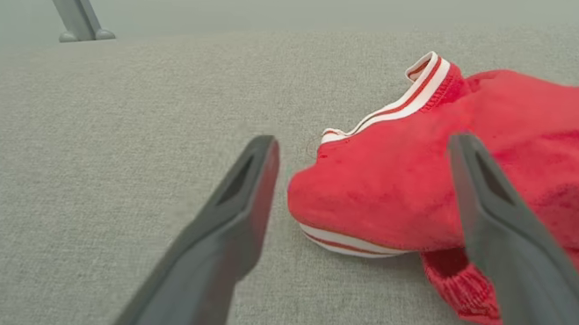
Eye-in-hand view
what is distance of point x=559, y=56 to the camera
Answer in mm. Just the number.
347
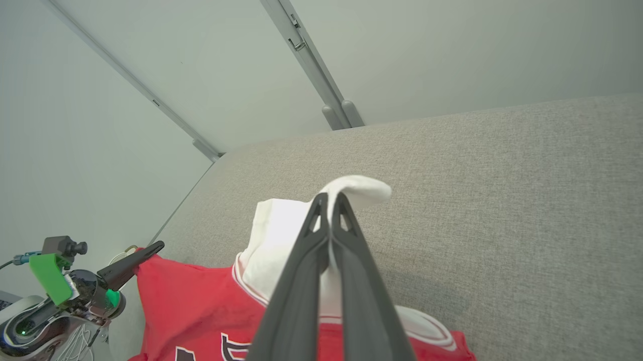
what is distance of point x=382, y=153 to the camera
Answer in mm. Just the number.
309
